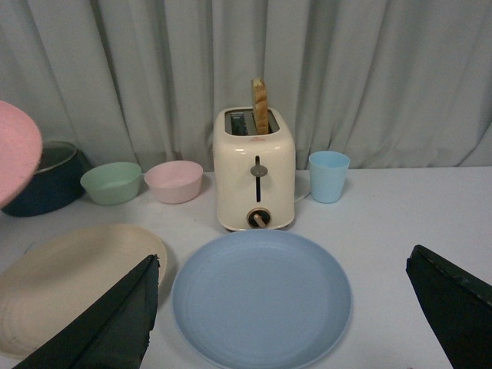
- Going 10 cm along the direction the fingers point: short of the blue plate seen at x=262, y=295 still?
A. No B. Yes
- B
- How far must the end effector travel sideways and vertically to aim directly at the beige plate seen at x=69, y=280?
A. right: 25.7 cm; up: 25.6 cm B. right: 25.7 cm; down: 25.6 cm C. left: 25.7 cm; up: 25.6 cm D. left: 25.7 cm; down: 25.6 cm
- D
- Along the viewing direction, how far away is the beige plate seen at x=69, y=280?
A. 107.6 cm B. 67.7 cm C. 42.6 cm
- C
